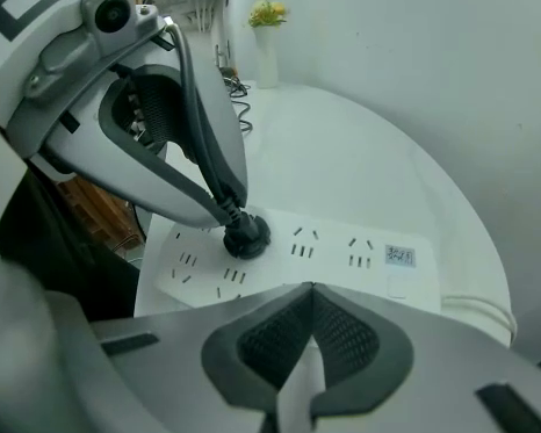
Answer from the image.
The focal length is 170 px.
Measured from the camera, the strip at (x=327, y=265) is 125 mm away.
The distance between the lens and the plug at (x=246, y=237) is 133 mm.
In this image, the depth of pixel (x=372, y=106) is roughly 426 mm.
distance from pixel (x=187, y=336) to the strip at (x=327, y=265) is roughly 101 mm
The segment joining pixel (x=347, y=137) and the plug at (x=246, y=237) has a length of 299 mm.
